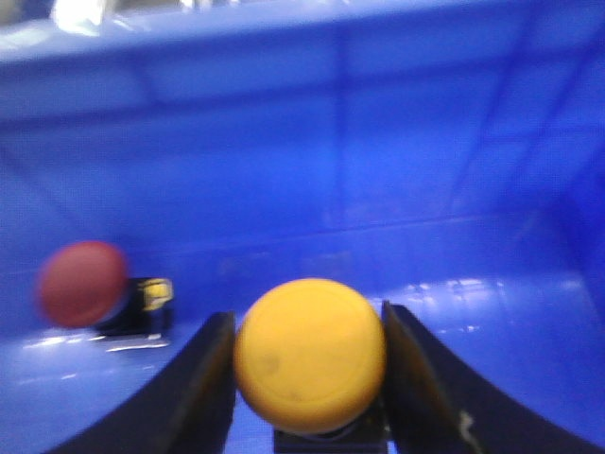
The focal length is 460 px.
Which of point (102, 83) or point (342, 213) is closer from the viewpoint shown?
point (102, 83)

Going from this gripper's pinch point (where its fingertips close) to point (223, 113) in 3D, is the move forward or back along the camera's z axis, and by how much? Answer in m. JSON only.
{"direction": "forward", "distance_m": 0.058}

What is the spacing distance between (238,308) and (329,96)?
134 mm

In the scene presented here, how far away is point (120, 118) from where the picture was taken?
6.78 inches

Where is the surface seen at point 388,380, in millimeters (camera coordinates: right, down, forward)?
(14, 29, 82)

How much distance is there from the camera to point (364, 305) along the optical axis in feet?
0.334

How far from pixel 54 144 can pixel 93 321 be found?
0.236 ft

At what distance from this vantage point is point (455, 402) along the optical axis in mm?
72

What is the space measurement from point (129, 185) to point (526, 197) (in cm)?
20.5

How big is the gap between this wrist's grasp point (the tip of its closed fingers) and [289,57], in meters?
0.094

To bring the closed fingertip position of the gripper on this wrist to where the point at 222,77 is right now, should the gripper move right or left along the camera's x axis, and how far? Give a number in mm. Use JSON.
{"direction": "left", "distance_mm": 30}

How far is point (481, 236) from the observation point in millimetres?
267

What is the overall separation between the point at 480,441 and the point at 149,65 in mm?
142

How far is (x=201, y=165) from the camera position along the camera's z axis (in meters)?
0.201

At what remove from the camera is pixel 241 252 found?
0.880ft

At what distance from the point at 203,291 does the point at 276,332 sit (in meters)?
0.173

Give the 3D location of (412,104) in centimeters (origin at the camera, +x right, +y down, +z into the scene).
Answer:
(4.2, -4.4, 18.3)

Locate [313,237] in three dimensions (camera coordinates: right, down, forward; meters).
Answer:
(0.004, 0.012, 0.271)

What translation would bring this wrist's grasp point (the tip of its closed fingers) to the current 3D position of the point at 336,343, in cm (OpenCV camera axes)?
(0.5, -0.6, -2.2)

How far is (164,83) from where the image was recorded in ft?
0.526

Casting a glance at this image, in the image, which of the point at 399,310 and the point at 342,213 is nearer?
the point at 399,310

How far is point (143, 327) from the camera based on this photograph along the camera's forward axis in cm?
23.6

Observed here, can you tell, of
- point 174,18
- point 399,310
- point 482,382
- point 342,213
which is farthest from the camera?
point 342,213

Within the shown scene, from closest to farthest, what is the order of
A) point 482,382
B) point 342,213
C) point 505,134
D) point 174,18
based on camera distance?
point 482,382
point 174,18
point 505,134
point 342,213

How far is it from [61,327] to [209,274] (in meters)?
0.089

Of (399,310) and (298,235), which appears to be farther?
(298,235)

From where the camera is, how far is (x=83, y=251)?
0.198m
